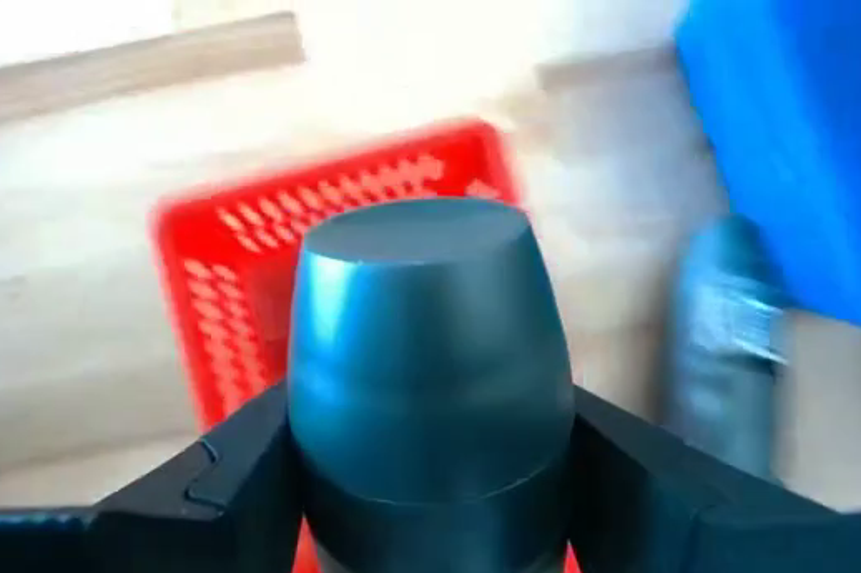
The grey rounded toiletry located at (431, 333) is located 0.047 metres from the end effector's fingertips.
